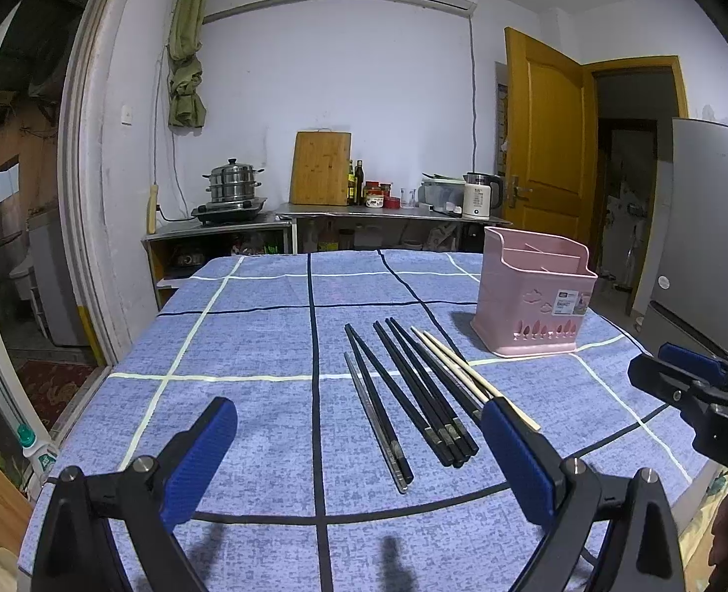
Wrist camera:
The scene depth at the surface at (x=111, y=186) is 0.9m.
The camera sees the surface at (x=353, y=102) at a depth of 1.5m.
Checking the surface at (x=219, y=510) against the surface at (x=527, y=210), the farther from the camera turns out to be the surface at (x=527, y=210).
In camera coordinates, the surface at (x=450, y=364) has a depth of 0.3m.
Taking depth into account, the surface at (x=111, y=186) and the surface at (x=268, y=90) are 1.0m apart.
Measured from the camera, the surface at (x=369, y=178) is 1.7m away.
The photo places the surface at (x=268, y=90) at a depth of 1.4m.
